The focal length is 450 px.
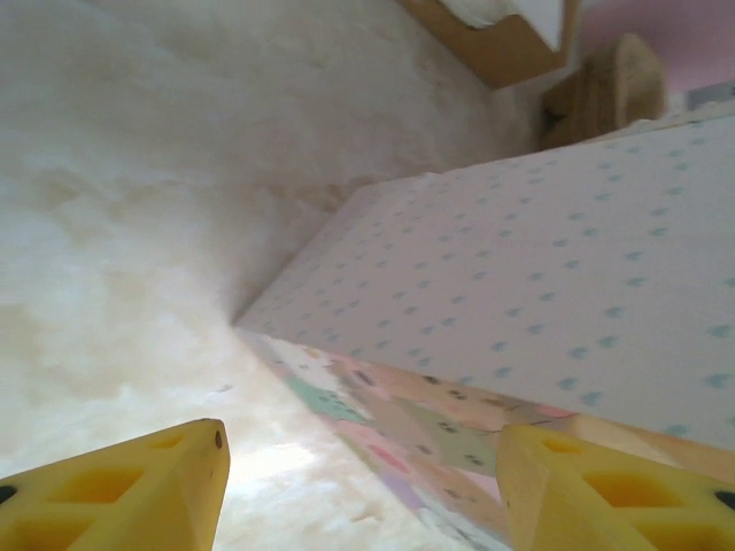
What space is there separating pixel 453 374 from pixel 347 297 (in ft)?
0.228

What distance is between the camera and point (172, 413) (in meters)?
0.202

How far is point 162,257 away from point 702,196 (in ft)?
0.638

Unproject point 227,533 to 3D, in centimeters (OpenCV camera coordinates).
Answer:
(-6.4, 12.4, 21.9)

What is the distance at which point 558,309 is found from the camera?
0.113 meters

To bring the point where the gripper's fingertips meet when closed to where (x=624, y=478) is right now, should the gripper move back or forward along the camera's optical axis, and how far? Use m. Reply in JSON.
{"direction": "back", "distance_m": 0.023}

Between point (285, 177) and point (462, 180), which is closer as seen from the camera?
point (462, 180)

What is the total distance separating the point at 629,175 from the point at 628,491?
10.0 centimetres

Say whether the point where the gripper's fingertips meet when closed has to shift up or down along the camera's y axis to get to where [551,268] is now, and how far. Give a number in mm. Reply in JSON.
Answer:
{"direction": "up", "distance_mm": 37}

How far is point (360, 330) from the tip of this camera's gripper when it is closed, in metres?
0.064

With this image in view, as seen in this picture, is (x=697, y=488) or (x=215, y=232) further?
(x=215, y=232)

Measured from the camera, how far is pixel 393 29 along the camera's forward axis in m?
0.282

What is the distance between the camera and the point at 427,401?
0.439 ft

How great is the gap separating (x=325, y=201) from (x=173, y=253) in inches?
3.45

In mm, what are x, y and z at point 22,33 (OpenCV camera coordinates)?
(-126, -91, 167)

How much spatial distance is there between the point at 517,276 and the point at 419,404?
0.160ft

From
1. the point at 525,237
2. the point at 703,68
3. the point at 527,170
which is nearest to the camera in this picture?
the point at 525,237

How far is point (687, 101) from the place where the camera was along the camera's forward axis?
63.0cm

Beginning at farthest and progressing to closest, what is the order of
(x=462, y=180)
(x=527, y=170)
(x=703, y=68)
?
(x=703, y=68), (x=462, y=180), (x=527, y=170)

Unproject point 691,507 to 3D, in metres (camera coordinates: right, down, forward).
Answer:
(0.045, 0.031, 0.060)

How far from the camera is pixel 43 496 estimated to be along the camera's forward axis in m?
0.062

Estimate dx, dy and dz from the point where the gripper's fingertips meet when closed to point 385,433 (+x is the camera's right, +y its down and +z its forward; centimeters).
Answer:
(1.0, 3.0, 9.4)

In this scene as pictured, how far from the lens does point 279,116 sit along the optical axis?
0.234 meters

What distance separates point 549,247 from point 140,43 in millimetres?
186

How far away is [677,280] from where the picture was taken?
100 mm

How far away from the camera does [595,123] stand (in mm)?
333
